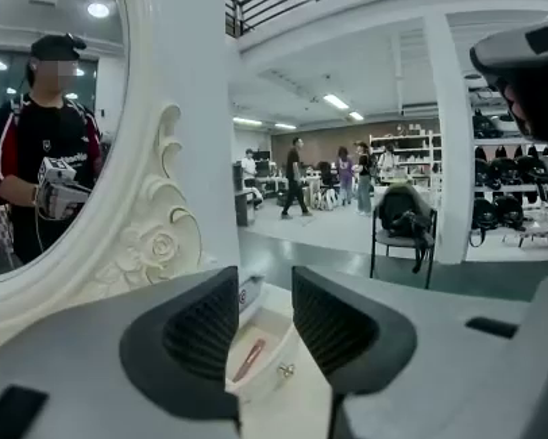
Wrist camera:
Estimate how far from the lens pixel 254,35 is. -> 195.4 centimeters
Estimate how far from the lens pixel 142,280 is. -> 29.2 centimeters
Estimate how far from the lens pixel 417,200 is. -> 149.6 centimeters
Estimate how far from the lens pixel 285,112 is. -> 410.6 centimeters
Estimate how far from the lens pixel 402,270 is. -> 176.9 centimeters
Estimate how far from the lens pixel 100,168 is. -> 21.7 centimeters
